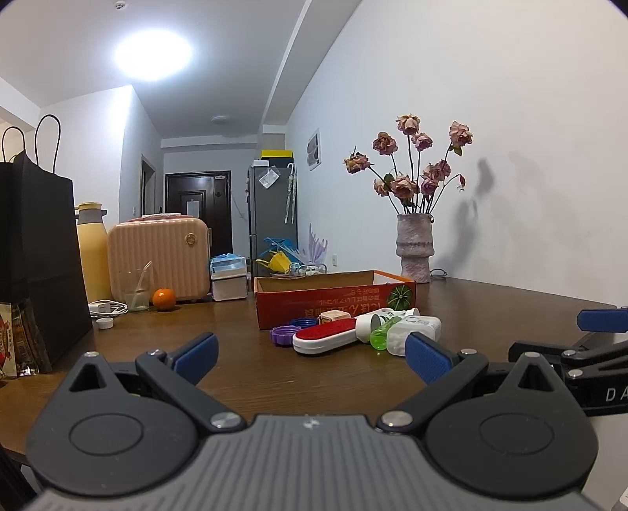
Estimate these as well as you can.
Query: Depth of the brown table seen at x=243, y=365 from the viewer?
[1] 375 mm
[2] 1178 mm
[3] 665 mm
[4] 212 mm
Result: 1
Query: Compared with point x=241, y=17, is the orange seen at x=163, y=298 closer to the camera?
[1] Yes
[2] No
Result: 1
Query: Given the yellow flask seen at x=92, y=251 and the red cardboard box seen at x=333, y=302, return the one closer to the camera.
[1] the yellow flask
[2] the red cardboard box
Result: 2
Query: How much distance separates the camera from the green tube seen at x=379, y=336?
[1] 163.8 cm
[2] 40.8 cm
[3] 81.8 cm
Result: 2
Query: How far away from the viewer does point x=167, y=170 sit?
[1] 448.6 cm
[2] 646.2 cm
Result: 1
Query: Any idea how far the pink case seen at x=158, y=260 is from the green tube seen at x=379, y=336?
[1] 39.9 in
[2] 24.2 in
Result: 2
